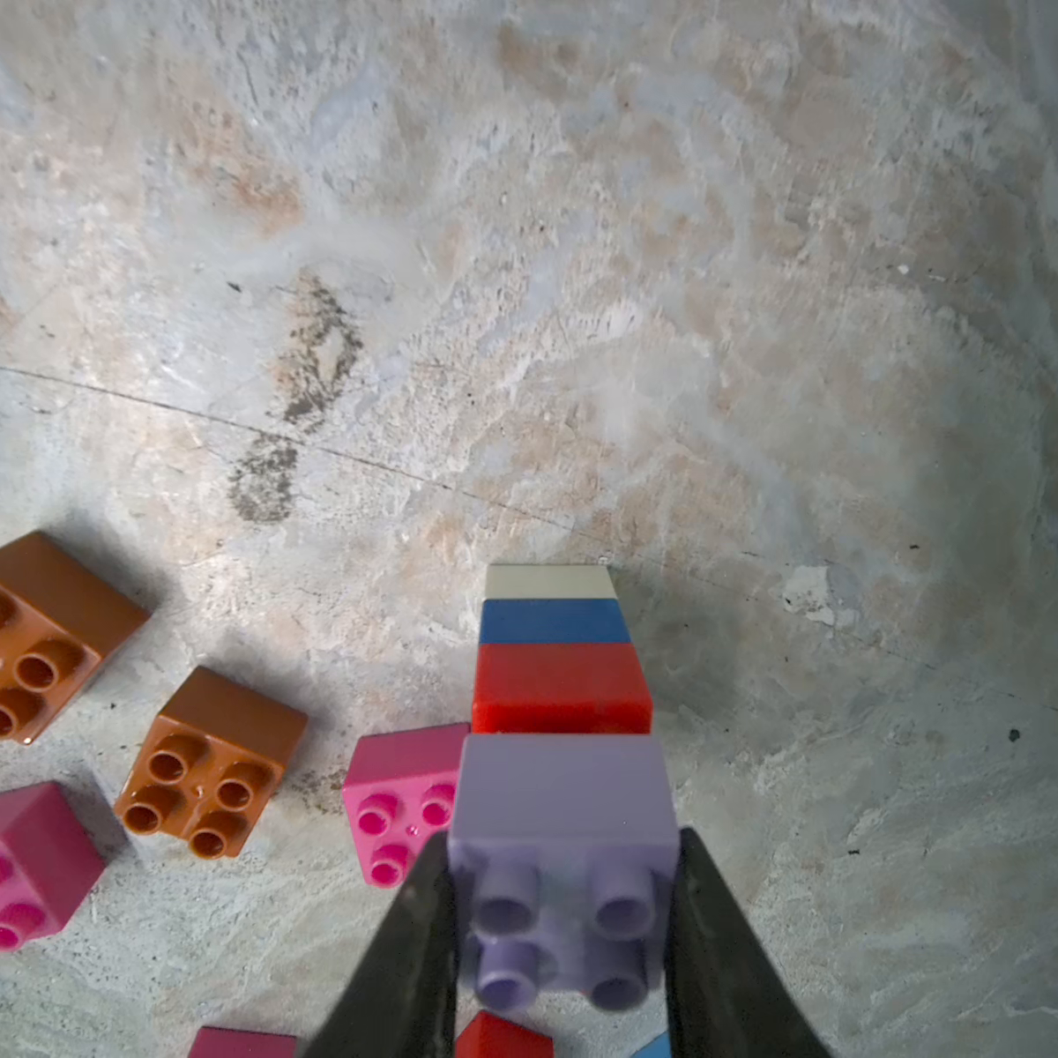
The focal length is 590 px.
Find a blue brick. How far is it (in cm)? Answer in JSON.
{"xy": [515, 619], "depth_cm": 13.1}
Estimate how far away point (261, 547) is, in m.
0.147
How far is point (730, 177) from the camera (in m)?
0.128
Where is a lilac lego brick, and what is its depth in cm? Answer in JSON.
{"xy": [562, 839], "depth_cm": 8.1}
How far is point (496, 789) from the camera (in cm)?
8.7
